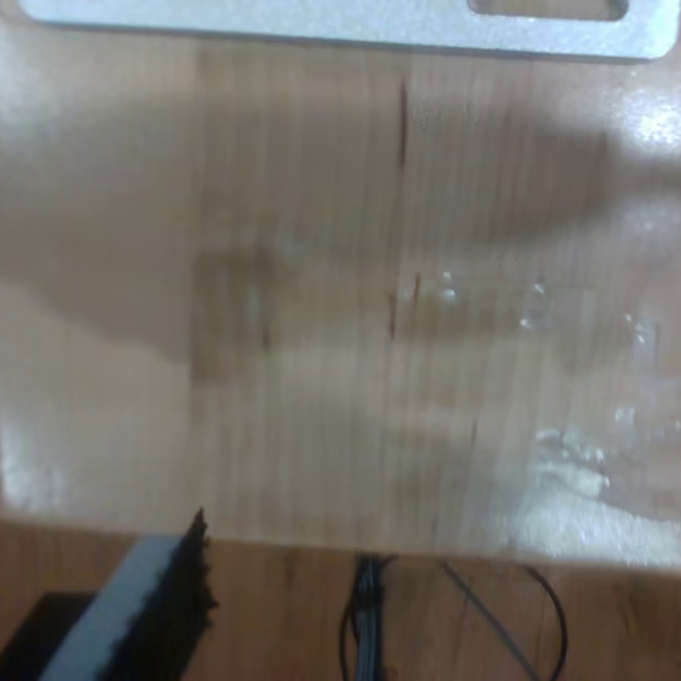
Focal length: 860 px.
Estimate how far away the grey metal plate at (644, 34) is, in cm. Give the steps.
Physical size ~ 10.5 cm
Opposite edges: (149, 29), (677, 29)
Size in the image = 677 - 149 = 528 px
Depth = focal length * physical size / size in the image = 860 * 10.5 / 528 = 17.1 cm
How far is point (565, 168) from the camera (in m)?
0.19
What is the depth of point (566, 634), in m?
1.11
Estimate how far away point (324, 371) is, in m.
0.20
